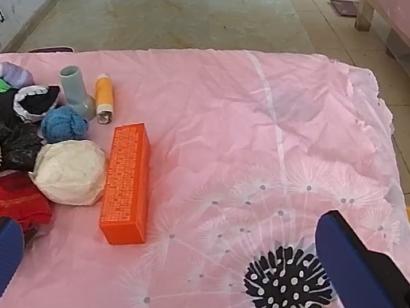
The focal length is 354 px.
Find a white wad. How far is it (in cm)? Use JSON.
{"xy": [72, 172], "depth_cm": 23.0}
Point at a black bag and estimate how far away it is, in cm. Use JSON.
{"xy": [15, 140], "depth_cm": 25.7}
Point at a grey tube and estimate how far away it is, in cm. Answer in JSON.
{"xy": [75, 90], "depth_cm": 30.3}
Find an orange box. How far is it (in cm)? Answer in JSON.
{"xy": [127, 183], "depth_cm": 22.4}
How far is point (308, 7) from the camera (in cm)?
221.4
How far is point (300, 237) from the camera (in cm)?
19.8
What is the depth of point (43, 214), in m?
0.22
